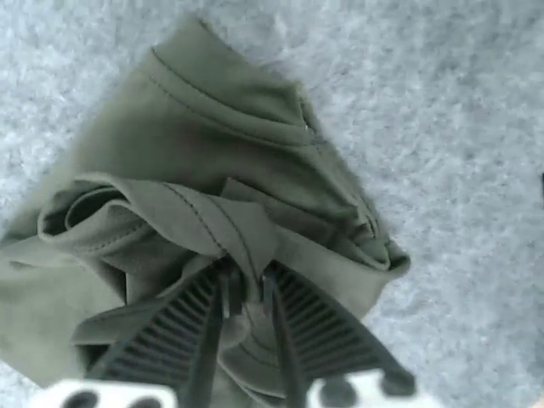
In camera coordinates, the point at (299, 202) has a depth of 159 mm.
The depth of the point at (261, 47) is 161 mm.
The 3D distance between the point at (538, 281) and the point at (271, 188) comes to 131 mm.
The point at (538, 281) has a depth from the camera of 176 mm.
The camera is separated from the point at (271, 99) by 154 mm.
